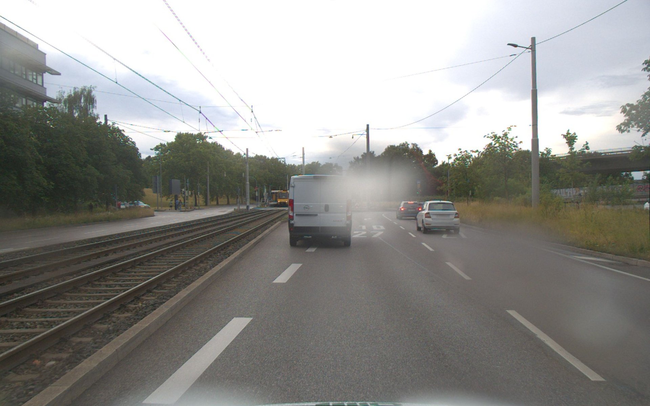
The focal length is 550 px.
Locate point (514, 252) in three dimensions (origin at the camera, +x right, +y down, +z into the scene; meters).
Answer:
(5.09, 1.38, 15.09)

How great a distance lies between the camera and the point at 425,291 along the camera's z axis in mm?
8643

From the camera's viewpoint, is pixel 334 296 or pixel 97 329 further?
pixel 334 296

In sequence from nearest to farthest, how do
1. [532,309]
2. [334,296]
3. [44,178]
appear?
1. [532,309]
2. [334,296]
3. [44,178]

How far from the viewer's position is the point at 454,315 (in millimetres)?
6967

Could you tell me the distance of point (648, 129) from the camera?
856 inches

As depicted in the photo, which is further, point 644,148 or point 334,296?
point 644,148

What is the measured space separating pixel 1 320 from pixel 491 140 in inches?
1450

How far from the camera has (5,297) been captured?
7717mm

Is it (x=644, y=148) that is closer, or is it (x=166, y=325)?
(x=166, y=325)

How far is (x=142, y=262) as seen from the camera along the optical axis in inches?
522

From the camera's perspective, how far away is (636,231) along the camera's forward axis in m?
15.3

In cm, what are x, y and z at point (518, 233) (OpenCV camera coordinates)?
(746, 126, 2162)

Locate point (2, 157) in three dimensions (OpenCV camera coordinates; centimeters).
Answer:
(-2195, -269, 3657)

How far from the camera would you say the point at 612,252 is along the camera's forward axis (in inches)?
577

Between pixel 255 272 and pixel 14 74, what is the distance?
63017mm

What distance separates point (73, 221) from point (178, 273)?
36.1 meters

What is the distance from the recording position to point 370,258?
43.7ft

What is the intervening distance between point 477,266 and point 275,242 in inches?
305

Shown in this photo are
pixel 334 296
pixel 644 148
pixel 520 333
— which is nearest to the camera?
pixel 520 333

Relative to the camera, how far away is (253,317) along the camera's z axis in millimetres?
6736

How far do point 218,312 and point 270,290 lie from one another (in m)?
1.78

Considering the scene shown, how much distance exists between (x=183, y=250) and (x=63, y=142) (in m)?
35.2
